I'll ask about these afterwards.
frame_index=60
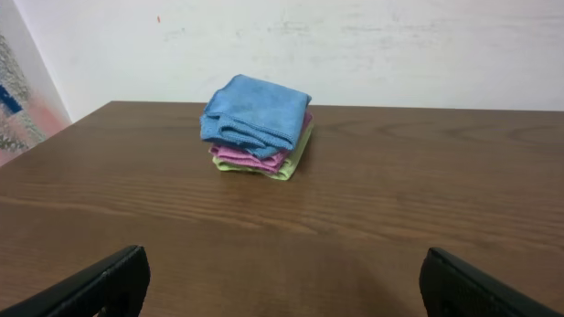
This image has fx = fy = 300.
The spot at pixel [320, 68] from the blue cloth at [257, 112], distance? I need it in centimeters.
29.0
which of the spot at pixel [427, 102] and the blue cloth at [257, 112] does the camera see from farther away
spot at pixel [427, 102]
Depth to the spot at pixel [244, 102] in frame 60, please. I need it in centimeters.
40.3
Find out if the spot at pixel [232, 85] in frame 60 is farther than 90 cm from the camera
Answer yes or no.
No
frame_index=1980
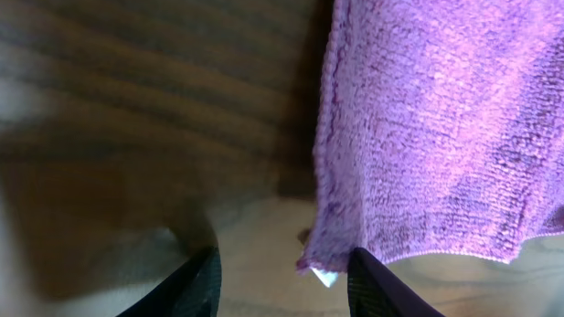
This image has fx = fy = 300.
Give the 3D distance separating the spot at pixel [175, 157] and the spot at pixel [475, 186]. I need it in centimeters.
14.3
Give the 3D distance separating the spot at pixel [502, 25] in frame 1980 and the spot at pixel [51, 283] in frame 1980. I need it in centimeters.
17.8
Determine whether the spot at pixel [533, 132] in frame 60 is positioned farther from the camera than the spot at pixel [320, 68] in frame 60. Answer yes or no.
No
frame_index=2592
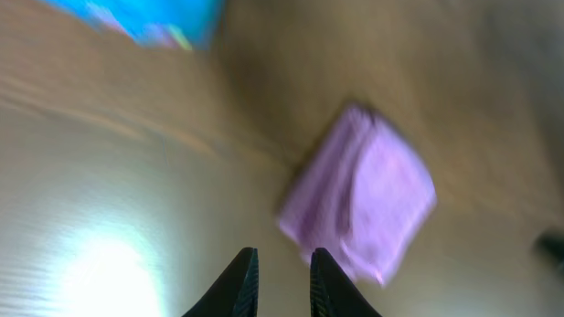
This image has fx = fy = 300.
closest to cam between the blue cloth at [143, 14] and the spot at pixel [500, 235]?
blue cloth at [143, 14]
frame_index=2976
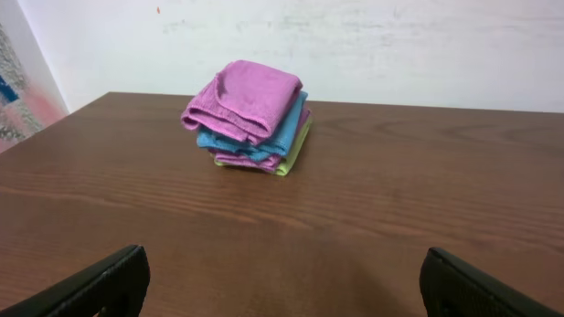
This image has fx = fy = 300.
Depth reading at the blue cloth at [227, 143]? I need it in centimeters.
37.8
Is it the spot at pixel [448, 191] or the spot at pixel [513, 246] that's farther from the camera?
spot at pixel [448, 191]
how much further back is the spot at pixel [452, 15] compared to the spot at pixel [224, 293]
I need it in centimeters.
25.8
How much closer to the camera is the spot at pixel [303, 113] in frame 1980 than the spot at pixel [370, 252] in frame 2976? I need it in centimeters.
20.7
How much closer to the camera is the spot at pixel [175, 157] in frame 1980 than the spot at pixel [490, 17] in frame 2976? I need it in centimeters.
43.5
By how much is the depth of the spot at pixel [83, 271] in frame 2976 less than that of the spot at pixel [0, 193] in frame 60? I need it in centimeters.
34.3
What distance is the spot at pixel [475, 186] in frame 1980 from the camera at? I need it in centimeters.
14.7
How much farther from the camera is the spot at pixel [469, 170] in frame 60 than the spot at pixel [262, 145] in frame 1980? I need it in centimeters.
31.2
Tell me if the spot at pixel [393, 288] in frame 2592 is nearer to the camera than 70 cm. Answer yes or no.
Yes
